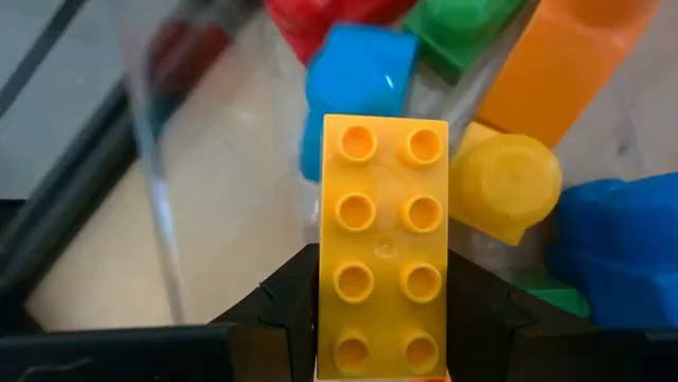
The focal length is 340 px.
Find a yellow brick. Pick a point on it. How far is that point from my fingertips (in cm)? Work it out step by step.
Where the fingertips would meet: at (373, 254), depth: about 11.0 cm
Yellow brick: at (382, 312), depth: about 8.0 cm
Ahead = object depth - fingertip depth = 8.0 - 11.0 = -3.0 cm
Right of the fingertips: about -0.1 cm
Down from the fingertips: about 0.8 cm
Straight-line distance = sqrt(ahead^2 + right^2 + down^2) = sqrt((-3.0)^2 + (-0.1)^2 + 0.8^2) = 3.1 cm
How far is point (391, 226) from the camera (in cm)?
8.2
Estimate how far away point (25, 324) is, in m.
0.176
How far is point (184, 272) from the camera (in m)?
0.167
